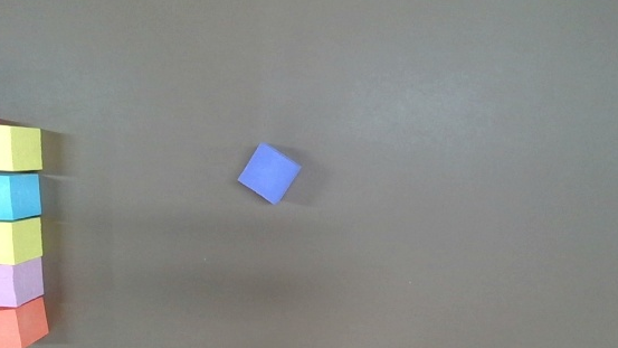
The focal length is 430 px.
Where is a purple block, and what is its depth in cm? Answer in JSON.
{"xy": [10, 287], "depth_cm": 60.6}
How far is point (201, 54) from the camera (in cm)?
60.2
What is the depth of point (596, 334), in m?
0.661
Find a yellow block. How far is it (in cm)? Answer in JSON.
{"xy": [6, 148], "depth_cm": 57.5}
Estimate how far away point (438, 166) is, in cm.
62.1
